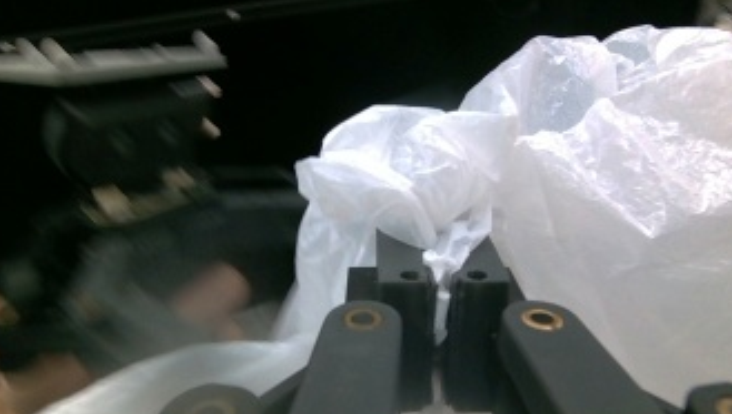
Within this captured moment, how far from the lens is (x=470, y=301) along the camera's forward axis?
0.08 m

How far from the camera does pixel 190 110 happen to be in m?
0.20

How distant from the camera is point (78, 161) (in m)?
0.17

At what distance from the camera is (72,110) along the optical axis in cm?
16.7

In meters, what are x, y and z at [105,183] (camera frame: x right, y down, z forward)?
(-0.096, -0.009, 0.181)

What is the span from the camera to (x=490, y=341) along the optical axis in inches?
3.13

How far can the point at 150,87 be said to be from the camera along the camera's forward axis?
0.19m

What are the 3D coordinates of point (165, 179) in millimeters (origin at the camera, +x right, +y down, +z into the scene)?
(-81, -11, 198)

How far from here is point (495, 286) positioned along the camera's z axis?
0.252ft

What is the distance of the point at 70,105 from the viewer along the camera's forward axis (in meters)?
0.17
